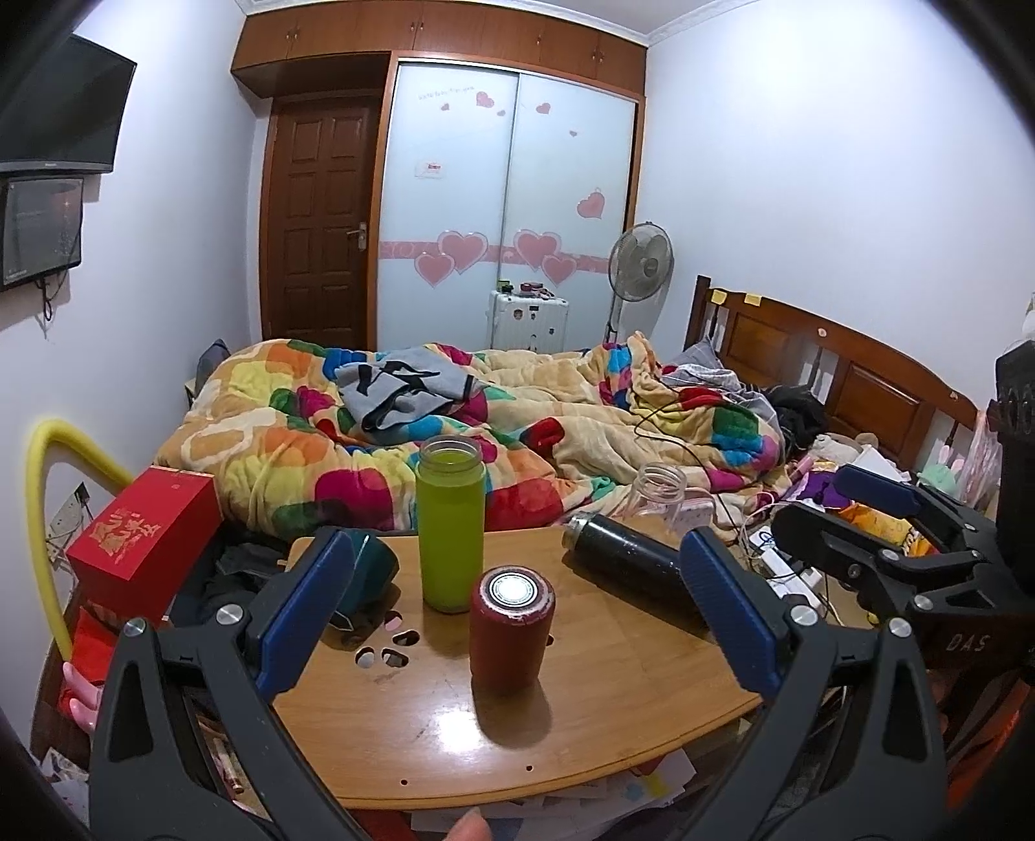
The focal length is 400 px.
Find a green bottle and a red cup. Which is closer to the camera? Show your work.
Green bottle: pixel (451, 525), depth ≈ 33.2 cm
Red cup: pixel (512, 630), depth ≈ 24.1 cm
Compare the depths: 24.1 < 33.2
Closer: red cup
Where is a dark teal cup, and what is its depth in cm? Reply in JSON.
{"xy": [369, 572], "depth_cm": 34.7}
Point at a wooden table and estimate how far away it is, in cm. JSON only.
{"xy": [454, 730], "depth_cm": 25.4}
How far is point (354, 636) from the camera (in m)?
0.330
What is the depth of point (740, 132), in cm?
126.7
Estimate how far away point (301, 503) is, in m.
0.579
